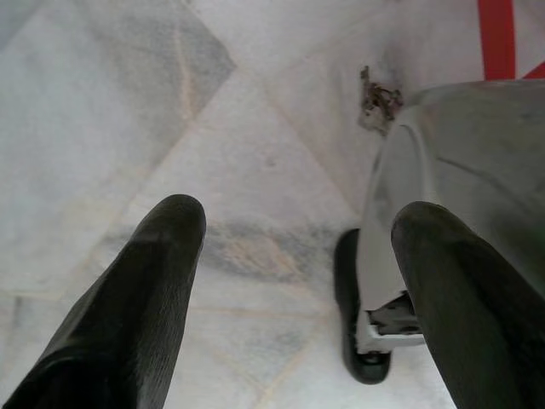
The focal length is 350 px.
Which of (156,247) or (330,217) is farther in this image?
(330,217)

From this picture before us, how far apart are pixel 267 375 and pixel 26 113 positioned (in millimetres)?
550

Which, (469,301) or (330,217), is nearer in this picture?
(469,301)

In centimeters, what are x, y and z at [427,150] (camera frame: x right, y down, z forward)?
(7.2, -2.7, 15.9)

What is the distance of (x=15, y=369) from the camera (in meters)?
0.52

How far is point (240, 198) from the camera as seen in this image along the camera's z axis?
0.52 m

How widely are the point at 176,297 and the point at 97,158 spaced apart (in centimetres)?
53.0

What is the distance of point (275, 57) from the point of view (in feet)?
1.72

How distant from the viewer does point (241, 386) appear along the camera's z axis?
497mm

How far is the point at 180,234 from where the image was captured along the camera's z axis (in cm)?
8.1

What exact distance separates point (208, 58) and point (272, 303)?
1.259 ft

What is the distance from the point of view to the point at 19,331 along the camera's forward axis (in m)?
0.52

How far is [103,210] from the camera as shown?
524 mm

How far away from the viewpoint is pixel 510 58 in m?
0.35

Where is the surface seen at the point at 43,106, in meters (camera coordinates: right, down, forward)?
(-0.364, -0.162, 0.546)

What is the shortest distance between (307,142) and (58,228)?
400mm

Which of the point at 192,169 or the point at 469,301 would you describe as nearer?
the point at 469,301

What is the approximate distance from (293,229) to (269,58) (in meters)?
0.26

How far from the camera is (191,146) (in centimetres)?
52.3

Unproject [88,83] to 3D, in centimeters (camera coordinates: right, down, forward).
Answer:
(-28.9, -19.6, 54.2)

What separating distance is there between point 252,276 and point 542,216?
0.45 m
